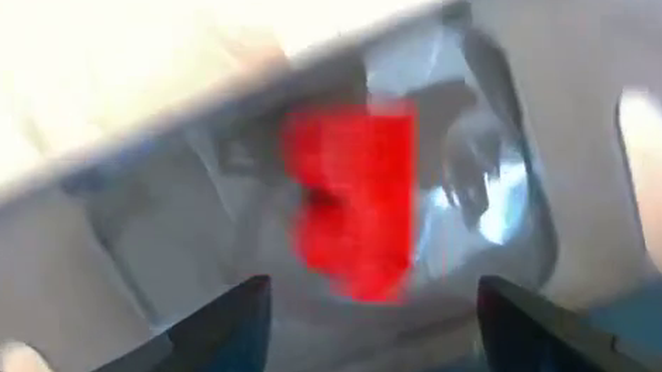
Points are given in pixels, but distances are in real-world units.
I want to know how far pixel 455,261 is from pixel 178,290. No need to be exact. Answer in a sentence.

From pixel 455,261 to pixel 178,290 it is 12 cm.

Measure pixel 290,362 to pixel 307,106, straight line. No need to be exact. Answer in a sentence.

Between pixel 290,362 and pixel 307,106, the distance is 12 cm.

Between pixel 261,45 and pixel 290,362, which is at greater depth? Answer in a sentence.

Between pixel 261,45 and pixel 290,362, the more distant from the lens is pixel 290,362.

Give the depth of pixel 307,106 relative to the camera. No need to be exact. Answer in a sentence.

Pixel 307,106 sits 18 cm from the camera.

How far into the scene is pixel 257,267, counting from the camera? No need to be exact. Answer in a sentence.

Along the camera's viewing axis, pixel 257,267 is 20 cm out.

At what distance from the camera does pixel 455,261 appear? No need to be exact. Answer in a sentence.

The depth at pixel 455,261 is 20 cm.

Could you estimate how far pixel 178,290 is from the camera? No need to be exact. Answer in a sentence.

From the lens, pixel 178,290 is about 20 cm away.

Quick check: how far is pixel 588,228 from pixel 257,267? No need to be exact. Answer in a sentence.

Pixel 588,228 and pixel 257,267 are 14 cm apart.

